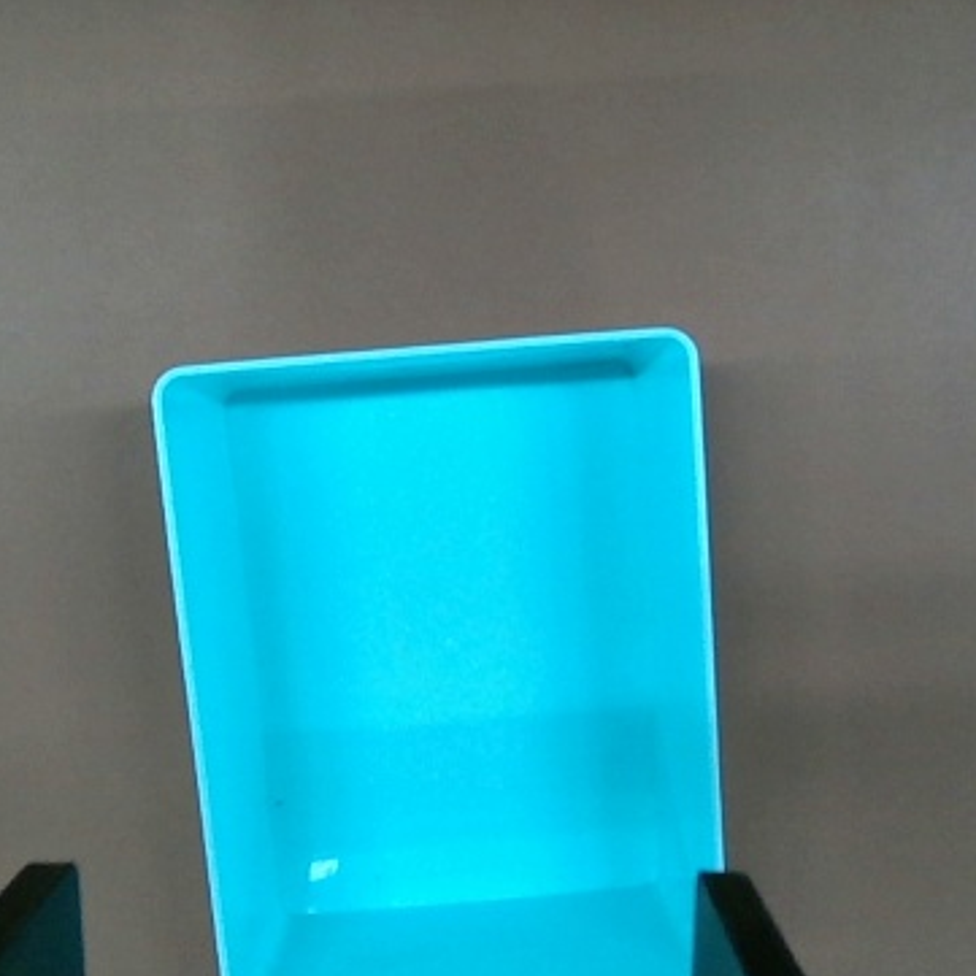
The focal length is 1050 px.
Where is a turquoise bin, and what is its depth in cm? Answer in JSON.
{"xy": [444, 590], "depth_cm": 56.9}
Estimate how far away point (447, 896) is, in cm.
58.8
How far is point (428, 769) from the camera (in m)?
0.580
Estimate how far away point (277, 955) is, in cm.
54.9
